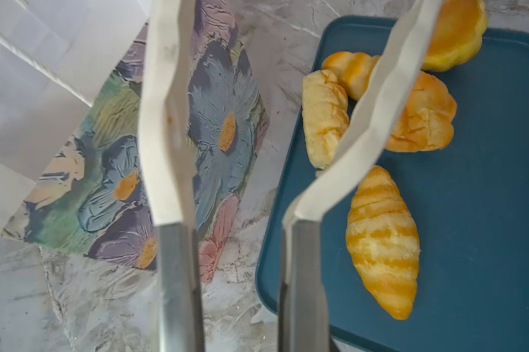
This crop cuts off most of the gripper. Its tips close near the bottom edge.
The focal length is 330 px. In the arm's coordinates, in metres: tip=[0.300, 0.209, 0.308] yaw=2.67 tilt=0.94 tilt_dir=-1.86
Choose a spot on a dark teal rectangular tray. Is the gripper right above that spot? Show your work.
Dark teal rectangular tray: pixel (494, 221)
Where the gripper would land: (241, 344)
Offset right in the image ~ 0.202 m
Offset up in the image ~ 0.093 m
Image right, in the arm's axes = (cos(yaw), sin(yaw)) = (cos(2.67), sin(2.67)) = (-0.891, 0.454)
Image up, in the arm's axes = (-sin(yaw), cos(yaw)) = (-0.454, -0.891)
Move = offset right * image right + offset up * image up = 0.202 * (-0.891, 0.454) + 0.093 * (-0.454, -0.891) = (-0.222, 0.009) m
Goal = tip + move = (0.300, 0.209) + (-0.222, 0.009) = (0.078, 0.218) m
Length of the move = sqrt((-0.222)**2 + 0.009**2) = 0.222 m
Lined up (within 0.02 m)? 0.222 >= 0.02, so no
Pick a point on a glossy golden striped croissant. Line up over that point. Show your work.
Glossy golden striped croissant: pixel (384, 241)
Where the gripper would land: (241, 344)
Offset right in the image ~ 0.084 m
Offset up in the image ~ 0.071 m
Image right, in the arm's axes = (cos(yaw), sin(yaw)) = (cos(2.67), sin(2.67)) = (-0.891, 0.454)
Image up, in the arm's axes = (-sin(yaw), cos(yaw)) = (-0.454, -0.891)
Move = offset right * image right + offset up * image up = 0.084 * (-0.891, 0.454) + 0.071 * (-0.454, -0.891) = (-0.107, -0.025) m
Goal = tip + move = (0.300, 0.209) + (-0.107, -0.025) = (0.193, 0.184) m
Length of the move = sqrt((-0.107)**2 + (-0.025)**2) = 0.110 m
Lined up before the move (within 0.02 m)? 0.110 >= 0.02, so no
